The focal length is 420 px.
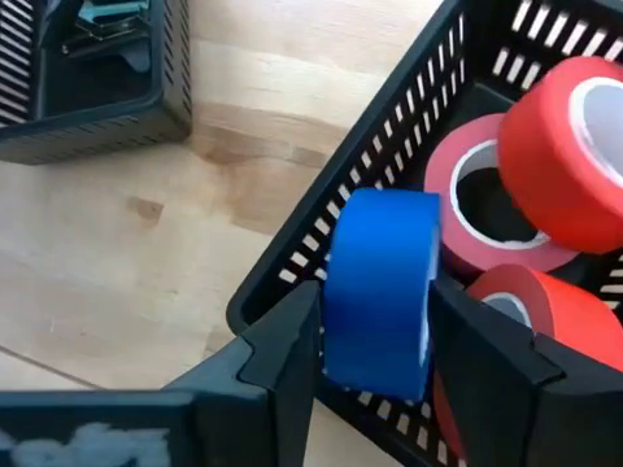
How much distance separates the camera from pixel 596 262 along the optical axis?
0.517ft

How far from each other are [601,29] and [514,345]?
0.419ft

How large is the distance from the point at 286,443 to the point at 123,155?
0.19 meters

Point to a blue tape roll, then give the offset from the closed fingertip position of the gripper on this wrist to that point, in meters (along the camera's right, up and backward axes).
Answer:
(377, 292), offset (-0.003, 0.004, 0.008)

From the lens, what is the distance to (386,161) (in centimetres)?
15.7

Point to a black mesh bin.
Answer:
(318, 240)

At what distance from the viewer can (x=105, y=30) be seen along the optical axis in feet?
0.73

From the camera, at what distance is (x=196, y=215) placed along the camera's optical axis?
8.00 inches

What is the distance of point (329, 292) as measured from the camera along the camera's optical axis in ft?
0.34

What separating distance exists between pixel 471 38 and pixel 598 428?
150 mm

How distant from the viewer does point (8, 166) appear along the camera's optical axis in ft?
0.76

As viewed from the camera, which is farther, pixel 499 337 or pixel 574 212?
pixel 574 212

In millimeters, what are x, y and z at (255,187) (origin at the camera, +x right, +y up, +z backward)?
(-26, 21, -200)

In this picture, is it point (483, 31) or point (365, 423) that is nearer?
point (365, 423)

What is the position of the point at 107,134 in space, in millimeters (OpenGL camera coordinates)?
(-86, 42, -186)

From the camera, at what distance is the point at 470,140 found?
0.508 feet

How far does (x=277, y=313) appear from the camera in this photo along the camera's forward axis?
85mm

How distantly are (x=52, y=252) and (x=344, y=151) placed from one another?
163mm

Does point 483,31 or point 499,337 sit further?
point 483,31
